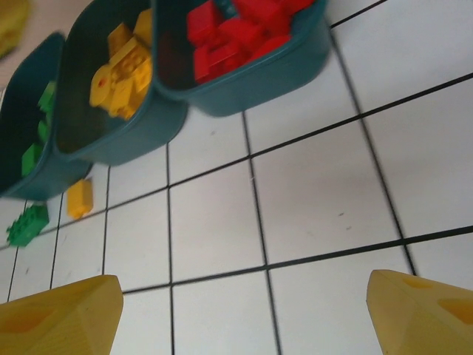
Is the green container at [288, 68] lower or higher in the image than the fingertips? Higher.
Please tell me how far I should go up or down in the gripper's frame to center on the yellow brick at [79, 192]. Down 106 mm.
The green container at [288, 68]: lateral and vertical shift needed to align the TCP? Right 38 mm / up 49 mm.
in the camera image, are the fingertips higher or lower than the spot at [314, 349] Higher.
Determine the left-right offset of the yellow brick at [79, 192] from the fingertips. Left 202 mm.
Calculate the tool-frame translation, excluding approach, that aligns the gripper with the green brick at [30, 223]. Left 289 mm / down 160 mm.
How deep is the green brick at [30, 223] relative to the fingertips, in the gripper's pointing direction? 263 mm.
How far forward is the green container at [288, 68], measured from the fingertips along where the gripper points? 176 mm.
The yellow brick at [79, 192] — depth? 368 mm.
